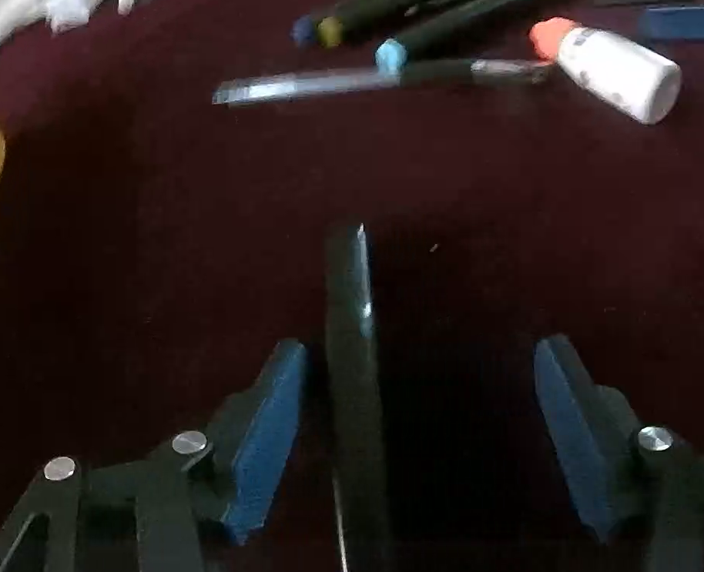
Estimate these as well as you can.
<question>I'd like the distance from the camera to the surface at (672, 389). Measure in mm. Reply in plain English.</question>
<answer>Looks like 109 millimeters.</answer>
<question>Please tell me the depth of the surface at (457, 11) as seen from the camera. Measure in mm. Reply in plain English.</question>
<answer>Approximately 190 millimeters.</answer>
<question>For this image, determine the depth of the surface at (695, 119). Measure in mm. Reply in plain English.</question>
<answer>Close to 154 millimeters.</answer>
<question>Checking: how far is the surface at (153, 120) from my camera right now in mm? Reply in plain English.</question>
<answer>Roughly 201 millimeters from the viewpoint.</answer>
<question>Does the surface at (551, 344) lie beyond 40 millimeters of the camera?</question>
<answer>yes</answer>
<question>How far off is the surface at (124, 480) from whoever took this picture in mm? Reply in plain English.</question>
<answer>About 75 millimeters.</answer>
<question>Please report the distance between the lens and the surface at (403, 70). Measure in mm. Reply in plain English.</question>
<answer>I'd estimate 182 millimeters.</answer>
